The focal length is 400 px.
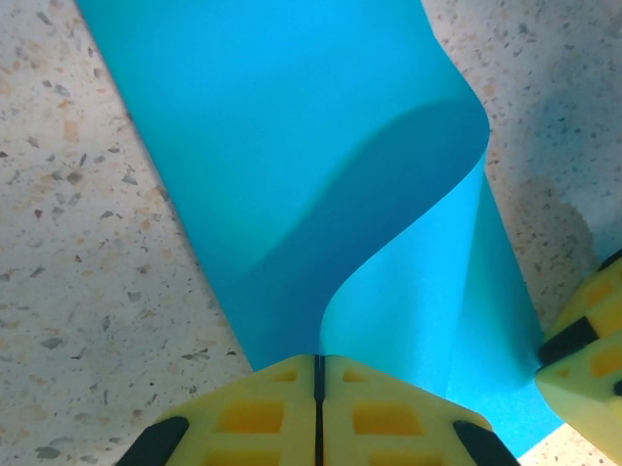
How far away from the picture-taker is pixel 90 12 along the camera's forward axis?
0.322ft

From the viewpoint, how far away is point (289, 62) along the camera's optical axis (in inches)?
4.46

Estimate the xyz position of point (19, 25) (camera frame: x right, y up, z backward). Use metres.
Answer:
(-0.070, 0.050, -0.095)

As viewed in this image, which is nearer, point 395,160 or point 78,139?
point 78,139

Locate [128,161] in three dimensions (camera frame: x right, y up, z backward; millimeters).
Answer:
(-47, 18, -102)

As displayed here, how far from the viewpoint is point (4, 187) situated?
9.4 centimetres

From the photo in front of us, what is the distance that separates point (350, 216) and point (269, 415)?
0.213 ft

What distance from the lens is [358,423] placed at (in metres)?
0.068

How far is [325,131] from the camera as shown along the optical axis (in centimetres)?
11.7

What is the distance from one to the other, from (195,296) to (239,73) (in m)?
0.062

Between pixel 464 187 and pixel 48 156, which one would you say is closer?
pixel 48 156

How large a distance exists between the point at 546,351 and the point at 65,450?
145 millimetres

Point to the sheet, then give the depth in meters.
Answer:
(295, 138), 0.114 meters

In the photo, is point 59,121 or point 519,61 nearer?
point 59,121

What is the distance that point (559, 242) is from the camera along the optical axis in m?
0.141

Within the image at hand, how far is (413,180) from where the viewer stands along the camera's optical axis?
0.125 meters

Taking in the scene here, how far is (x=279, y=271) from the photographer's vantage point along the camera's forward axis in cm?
11.3

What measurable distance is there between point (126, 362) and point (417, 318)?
7.8 centimetres
